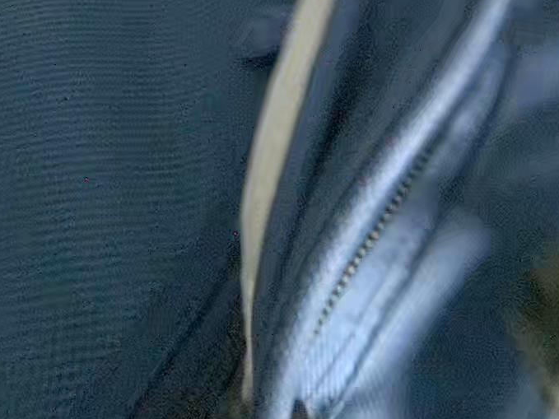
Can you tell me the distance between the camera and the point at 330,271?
0.291 ft

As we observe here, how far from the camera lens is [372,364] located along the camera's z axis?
0.110 meters

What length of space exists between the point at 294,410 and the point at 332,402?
0.068 feet

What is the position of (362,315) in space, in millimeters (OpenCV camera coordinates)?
(15, 17, 105)

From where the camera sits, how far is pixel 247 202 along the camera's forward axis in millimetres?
108

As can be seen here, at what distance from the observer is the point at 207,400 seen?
13.1 cm

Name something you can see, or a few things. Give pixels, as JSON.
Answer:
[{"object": "backpack", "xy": [2, 248]}, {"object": "zip", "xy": [379, 230]}]

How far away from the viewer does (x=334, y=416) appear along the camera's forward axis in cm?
10.6

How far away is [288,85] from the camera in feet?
0.364

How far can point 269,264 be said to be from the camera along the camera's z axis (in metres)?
0.097

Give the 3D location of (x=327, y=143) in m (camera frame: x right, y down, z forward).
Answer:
(0.009, -0.012, 0.104)

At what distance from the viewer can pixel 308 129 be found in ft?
0.345
